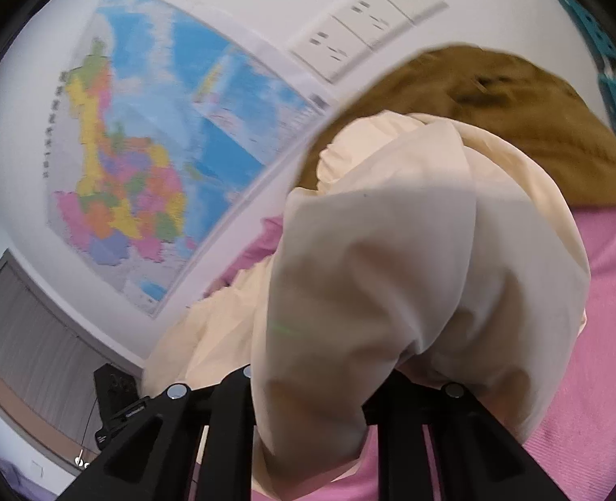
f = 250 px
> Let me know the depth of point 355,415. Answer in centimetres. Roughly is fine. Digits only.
6
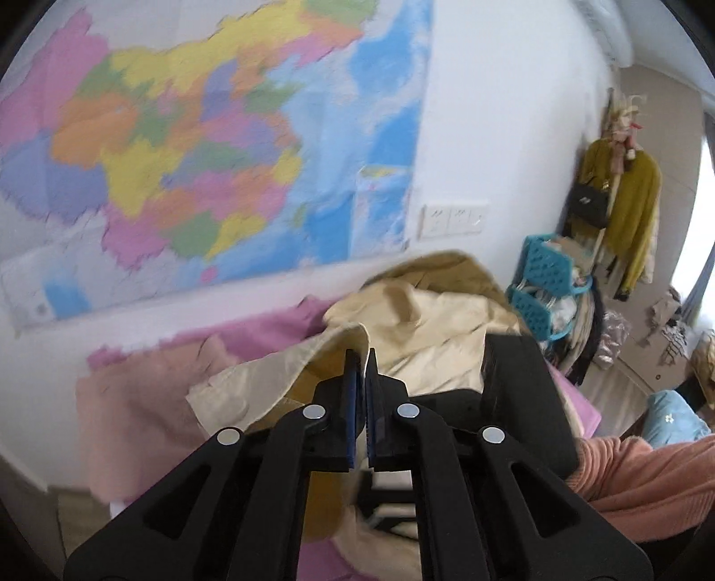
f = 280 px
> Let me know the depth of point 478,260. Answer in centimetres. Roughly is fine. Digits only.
80
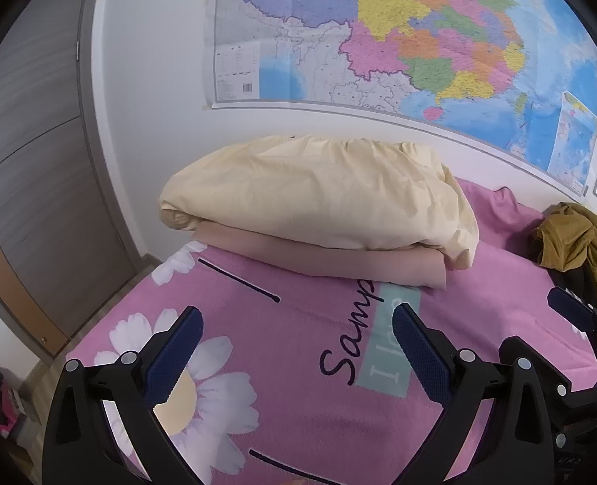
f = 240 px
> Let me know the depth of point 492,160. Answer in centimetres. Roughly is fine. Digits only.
32
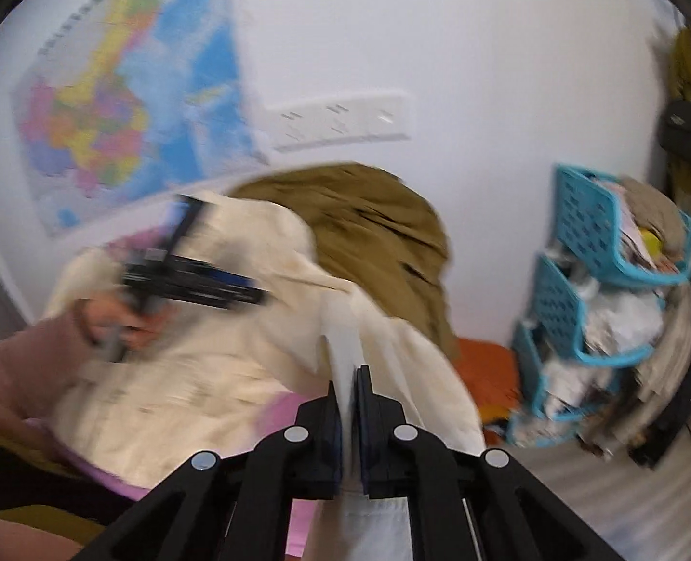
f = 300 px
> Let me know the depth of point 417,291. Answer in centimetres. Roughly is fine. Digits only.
44
